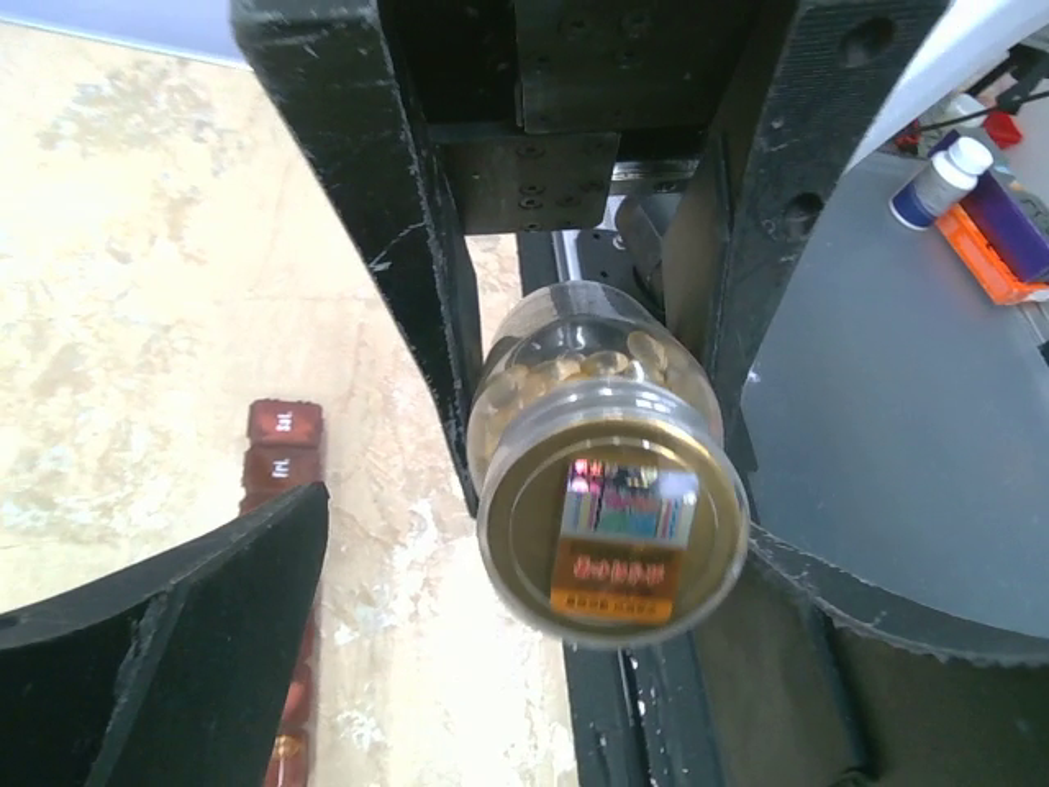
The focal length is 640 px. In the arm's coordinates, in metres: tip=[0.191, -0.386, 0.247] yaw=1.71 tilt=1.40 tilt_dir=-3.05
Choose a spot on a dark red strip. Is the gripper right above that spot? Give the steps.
Dark red strip: pixel (279, 468)
Spot straight below the gripper: (499, 504)
Gap right in the picture ~ -0.082 m
Gap up in the picture ~ 0.093 m
Picture right, in the arm's axes = (cos(yaw), sin(yaw)) = (cos(1.71), sin(1.71)) = (-0.139, 0.990)
Picture up, in the arm's axes = (-sin(yaw), cos(yaw)) = (-0.990, -0.139)
Move = gap right * picture right + gap up * picture up = -0.082 * (-0.139, 0.990) + 0.093 * (-0.990, -0.139) = (-0.081, -0.094) m
New position = tip + move = (0.191, -0.386) + (-0.081, -0.094) = (0.110, -0.480) m
Length of the move = sqrt((-0.081)**2 + (-0.094)**2) = 0.124 m
Lined up (within 0.02 m)? 0.124 >= 0.02, so no
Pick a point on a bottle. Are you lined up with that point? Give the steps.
Bottle: pixel (607, 492)
Spot straight below the gripper: (499, 504)
Gap right in the picture ~ 0.005 m
Gap up in the picture ~ -0.021 m
Picture right, in the arm's axes = (cos(yaw), sin(yaw)) = (cos(1.71), sin(1.71)) = (-0.139, 0.990)
Picture up, in the arm's axes = (-sin(yaw), cos(yaw)) = (-0.990, -0.139)
Move = gap right * picture right + gap up * picture up = 0.005 * (-0.139, 0.990) + (-0.021) * (-0.990, -0.139) = (0.020, 0.008) m
New position = tip + move = (0.191, -0.386) + (0.020, 0.008) = (0.211, -0.378) m
Length of the move = sqrt(0.020**2 + 0.008**2) = 0.022 m
Lined up (within 0.02 m)? 0.022 >= 0.02, so no
